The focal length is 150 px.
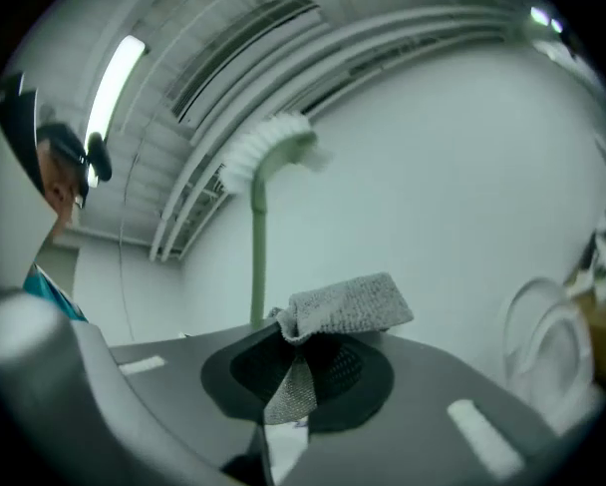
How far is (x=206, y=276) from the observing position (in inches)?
57.67

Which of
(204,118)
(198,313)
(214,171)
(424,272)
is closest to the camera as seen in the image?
(424,272)

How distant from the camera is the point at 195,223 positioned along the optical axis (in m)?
1.92

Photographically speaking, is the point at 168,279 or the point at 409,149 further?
the point at 168,279

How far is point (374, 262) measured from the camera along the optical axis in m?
0.66

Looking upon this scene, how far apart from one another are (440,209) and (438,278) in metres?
0.31

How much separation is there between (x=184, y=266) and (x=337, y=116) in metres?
2.57

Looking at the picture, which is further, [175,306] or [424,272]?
[175,306]

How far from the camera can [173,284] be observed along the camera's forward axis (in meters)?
1.77

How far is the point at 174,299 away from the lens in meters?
1.67

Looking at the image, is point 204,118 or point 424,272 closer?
point 424,272

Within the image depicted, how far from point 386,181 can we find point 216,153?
1.29 meters

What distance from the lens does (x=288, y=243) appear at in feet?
3.10

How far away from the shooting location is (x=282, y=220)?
1.00 meters

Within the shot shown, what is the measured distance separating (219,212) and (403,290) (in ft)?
5.65

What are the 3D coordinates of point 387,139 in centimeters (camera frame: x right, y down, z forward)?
(49.6, -61.6, 71.8)

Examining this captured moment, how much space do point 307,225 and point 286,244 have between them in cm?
18.7

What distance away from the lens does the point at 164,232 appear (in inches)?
64.13

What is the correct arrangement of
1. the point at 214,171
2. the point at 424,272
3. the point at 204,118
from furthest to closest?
the point at 214,171, the point at 204,118, the point at 424,272

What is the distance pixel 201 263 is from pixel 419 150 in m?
2.17

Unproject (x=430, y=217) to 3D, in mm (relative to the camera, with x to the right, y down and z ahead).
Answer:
(572, -117, 554)

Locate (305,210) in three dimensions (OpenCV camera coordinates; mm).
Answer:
(15, -205, 923)

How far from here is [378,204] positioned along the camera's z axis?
697mm
